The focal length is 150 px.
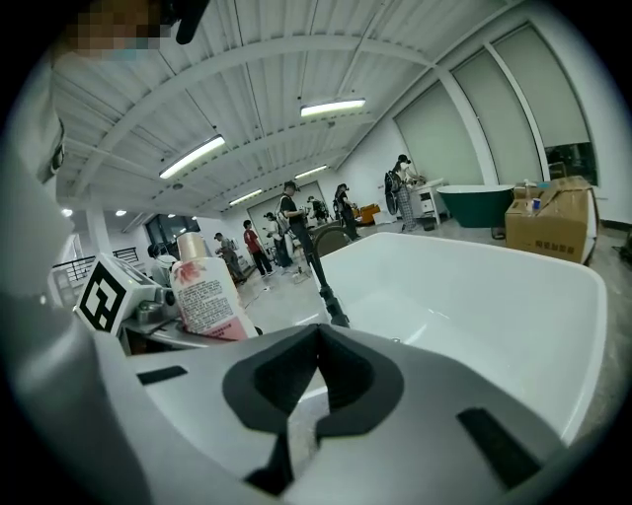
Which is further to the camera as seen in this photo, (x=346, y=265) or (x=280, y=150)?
(x=280, y=150)

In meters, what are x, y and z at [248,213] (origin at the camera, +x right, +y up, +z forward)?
(-2.686, 1.489, 5.335)

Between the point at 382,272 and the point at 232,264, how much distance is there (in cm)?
446.8

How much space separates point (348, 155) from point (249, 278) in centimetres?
580.4

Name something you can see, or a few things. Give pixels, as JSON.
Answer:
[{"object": "cardboard box", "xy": [550, 219]}]

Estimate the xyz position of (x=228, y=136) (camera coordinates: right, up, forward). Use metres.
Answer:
(-1.639, 2.121, 2.075)

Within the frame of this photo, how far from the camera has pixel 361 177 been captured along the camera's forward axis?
16.800ft

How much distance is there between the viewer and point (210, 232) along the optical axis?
5094mm

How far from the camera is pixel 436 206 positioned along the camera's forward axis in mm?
2438

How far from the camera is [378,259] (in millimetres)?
1345

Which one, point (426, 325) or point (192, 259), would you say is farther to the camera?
point (426, 325)

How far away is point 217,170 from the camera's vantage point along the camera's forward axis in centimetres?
290.2

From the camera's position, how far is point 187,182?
254.1 cm

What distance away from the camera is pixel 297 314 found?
176.3 centimetres

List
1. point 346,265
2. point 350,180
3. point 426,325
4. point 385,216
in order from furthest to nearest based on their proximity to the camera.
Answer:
1. point 350,180
2. point 385,216
3. point 346,265
4. point 426,325

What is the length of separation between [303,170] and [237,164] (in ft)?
7.695

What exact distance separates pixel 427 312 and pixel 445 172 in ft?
10.496

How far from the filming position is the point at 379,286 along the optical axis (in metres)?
1.337
